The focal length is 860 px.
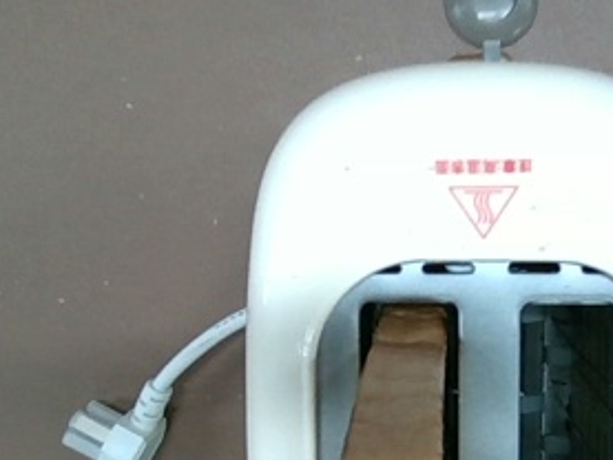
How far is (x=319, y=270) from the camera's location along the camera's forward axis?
0.711 ft

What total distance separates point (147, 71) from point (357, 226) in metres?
0.200

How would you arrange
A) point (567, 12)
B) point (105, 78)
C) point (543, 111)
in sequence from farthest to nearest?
point (105, 78), point (567, 12), point (543, 111)

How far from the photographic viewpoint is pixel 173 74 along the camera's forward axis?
385mm

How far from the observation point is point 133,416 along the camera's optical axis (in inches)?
14.65

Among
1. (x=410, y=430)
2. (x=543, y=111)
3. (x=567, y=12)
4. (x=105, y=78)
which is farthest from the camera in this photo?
(x=105, y=78)

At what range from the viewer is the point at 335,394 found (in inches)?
8.73

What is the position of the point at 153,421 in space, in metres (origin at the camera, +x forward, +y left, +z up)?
(0.373, 0.064, -0.082)

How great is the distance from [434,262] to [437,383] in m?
0.043

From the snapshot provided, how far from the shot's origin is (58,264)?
0.396 m

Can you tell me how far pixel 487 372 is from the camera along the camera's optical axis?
0.712ft

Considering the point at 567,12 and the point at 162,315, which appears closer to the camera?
the point at 567,12

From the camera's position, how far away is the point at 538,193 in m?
0.208

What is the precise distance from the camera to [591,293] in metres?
0.212

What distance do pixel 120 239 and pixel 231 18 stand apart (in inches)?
4.20

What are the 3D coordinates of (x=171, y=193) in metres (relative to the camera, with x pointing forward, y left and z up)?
(0.387, 0.057, 0.015)

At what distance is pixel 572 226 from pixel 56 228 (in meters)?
0.256

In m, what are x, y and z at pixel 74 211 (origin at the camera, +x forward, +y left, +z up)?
(0.394, 0.099, 0.007)

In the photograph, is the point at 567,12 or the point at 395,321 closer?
the point at 395,321

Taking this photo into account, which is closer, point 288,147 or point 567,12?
point 288,147

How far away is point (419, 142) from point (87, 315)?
9.02 inches

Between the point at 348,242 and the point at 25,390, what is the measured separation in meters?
0.241

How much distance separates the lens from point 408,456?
155 mm
